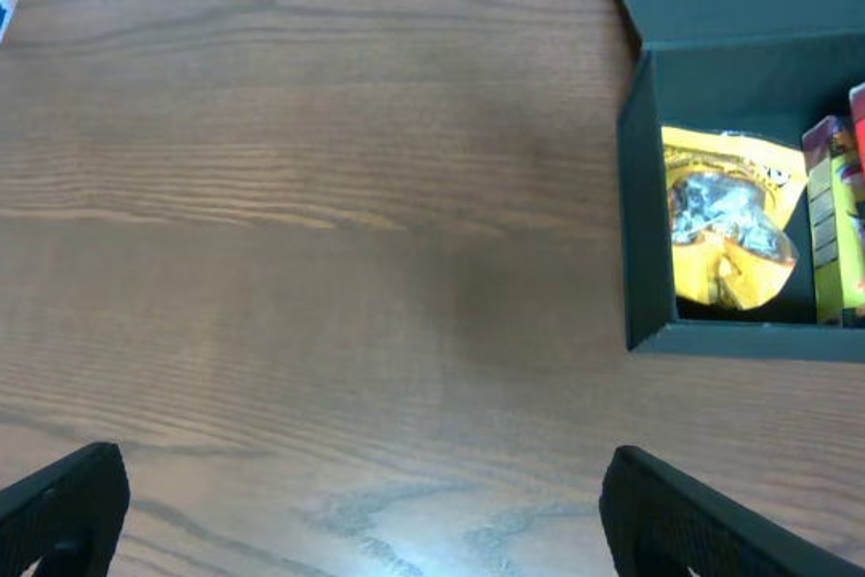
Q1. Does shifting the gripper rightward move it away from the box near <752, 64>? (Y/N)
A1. N

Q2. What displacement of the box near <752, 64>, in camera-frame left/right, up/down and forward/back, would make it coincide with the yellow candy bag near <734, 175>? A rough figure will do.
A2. left by 2 cm, down by 7 cm and back by 1 cm

